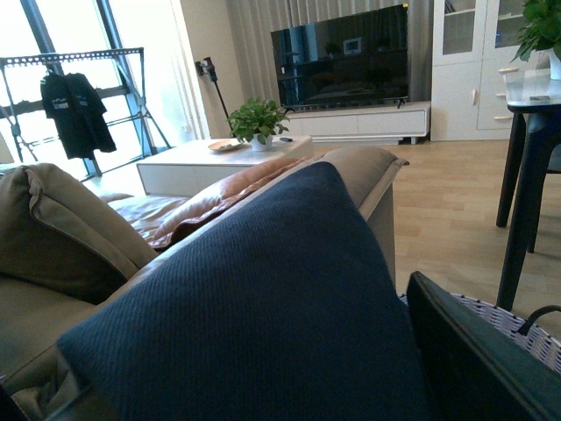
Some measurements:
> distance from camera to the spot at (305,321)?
About 2.8 inches.
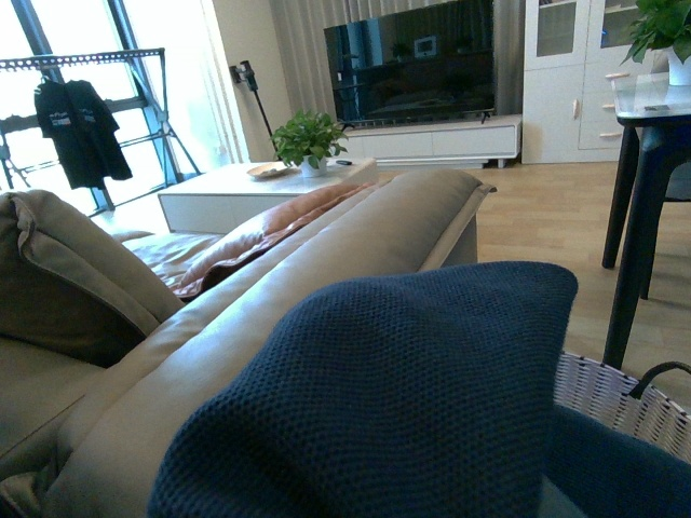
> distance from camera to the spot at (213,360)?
About 16.7 inches.
